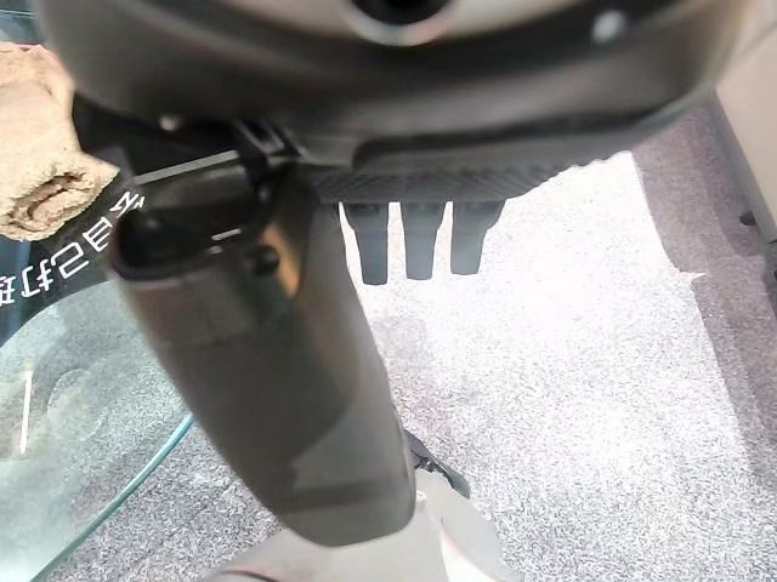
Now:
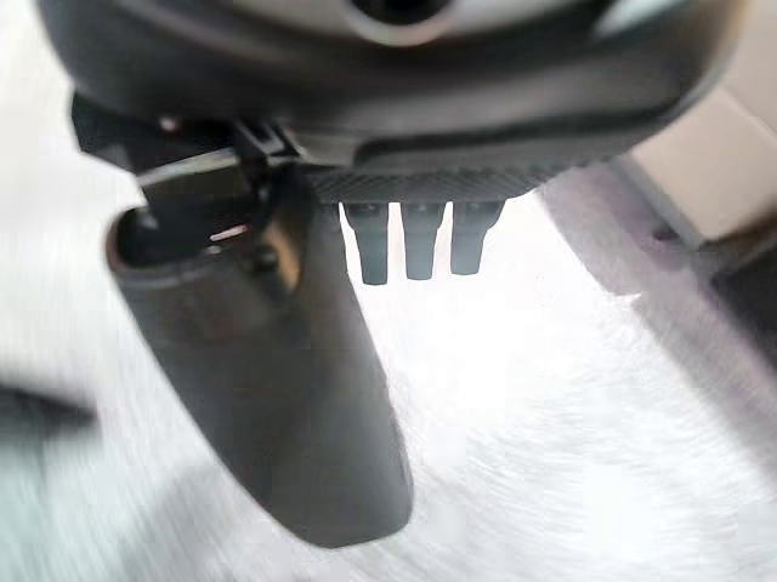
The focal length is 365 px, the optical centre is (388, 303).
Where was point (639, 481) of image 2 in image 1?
[643, 419]
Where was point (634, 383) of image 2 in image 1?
[668, 348]
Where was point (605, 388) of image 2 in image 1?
[641, 347]
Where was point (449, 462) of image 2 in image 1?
[498, 377]
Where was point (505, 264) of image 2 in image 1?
[584, 228]
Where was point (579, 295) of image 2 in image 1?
[646, 265]
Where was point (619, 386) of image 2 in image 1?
[654, 348]
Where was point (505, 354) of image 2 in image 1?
[562, 306]
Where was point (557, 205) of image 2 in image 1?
[653, 173]
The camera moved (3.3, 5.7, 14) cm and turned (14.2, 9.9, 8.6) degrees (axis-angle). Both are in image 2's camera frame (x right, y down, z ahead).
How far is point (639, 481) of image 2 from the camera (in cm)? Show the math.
In image 1: (643, 419)
Lens distortion: small
Corrected for the turn = (643, 419) rotated by (-14.2, -9.9, -8.6) degrees = (598, 473)
Parallax in x = 598 - 639 = -41 px
Pixels from centre = 598 - 388 = 210 px
Depth = (focal length * move right - pixels from centre * move ahead) / parallax = (365 * 3.3 - 210 * 14) / (-41) = (1204.5 - 2940) / (-41) = -1735.5 / (-41) = 42.3 cm
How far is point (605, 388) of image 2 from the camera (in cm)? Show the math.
In image 1: (641, 347)
Lens distortion: small
Corrected for the turn = (641, 347) rotated by (-14.2, -9.9, -8.6) degrees = (576, 401)
Parallax in x = 576 - 605 = -29 px
Pixels from centre = 576 - 388 = 188 px
Depth = (focal length * move right - pixels from centre * move ahead) / parallax = (365 * 3.3 - 188 * 14) / (-29) = (1204.5 - 2632) / (-29) = -1427.5 / (-29) = 49.2 cm
